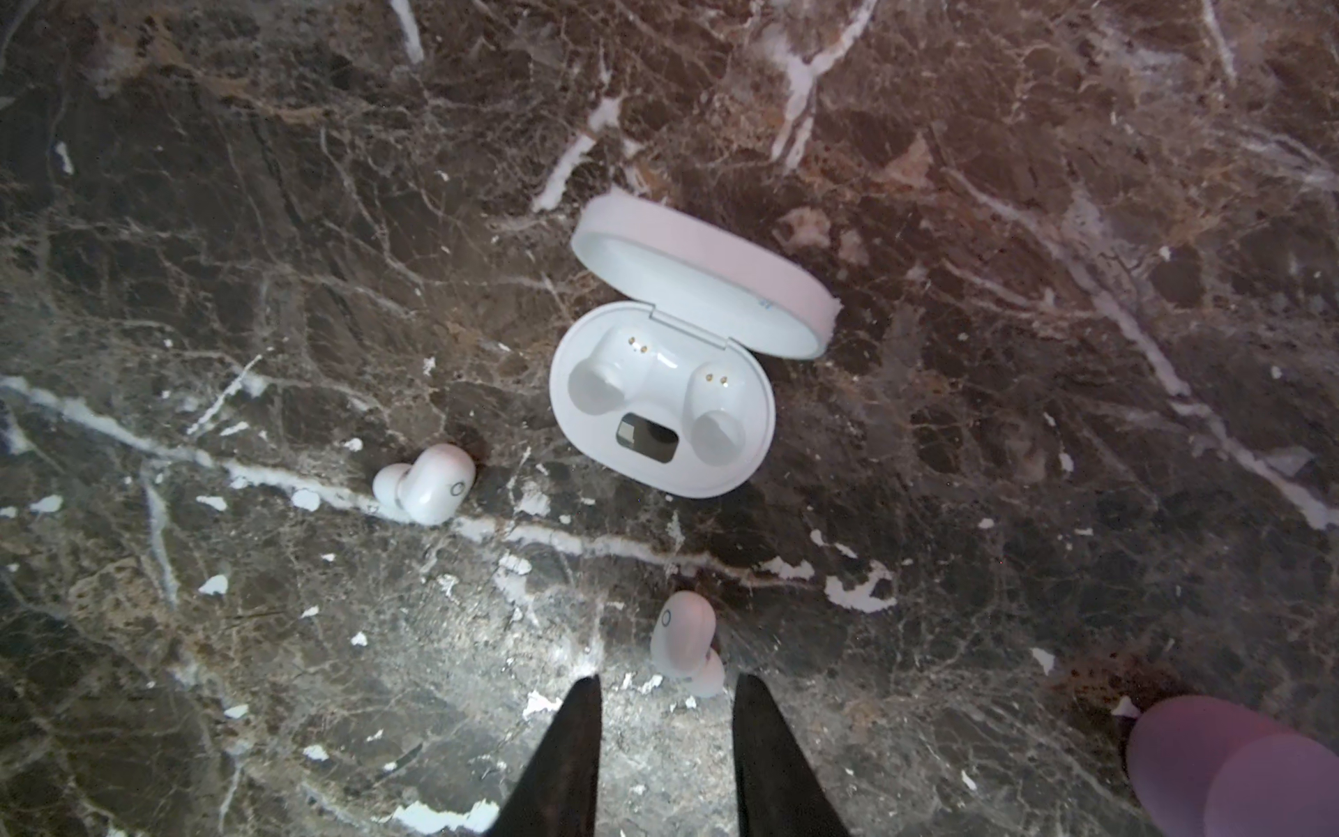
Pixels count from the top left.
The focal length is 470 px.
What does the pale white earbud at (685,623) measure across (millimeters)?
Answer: 16mm.
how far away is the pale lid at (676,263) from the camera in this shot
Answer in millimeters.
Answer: 88mm.
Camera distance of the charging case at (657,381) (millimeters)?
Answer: 120mm.
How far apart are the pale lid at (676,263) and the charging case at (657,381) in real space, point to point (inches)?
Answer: 1.4in.
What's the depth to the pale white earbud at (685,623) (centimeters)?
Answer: 13.1cm.
